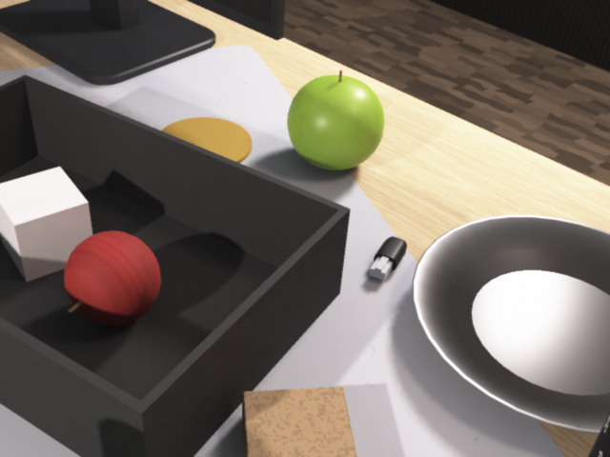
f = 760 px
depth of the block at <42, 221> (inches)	19.8
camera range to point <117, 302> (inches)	18.1
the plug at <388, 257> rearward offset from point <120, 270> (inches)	3.7
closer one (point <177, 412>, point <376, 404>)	point <177, 412>
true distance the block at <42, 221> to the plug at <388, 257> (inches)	9.5
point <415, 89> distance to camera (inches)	95.5
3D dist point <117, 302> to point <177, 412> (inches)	4.0
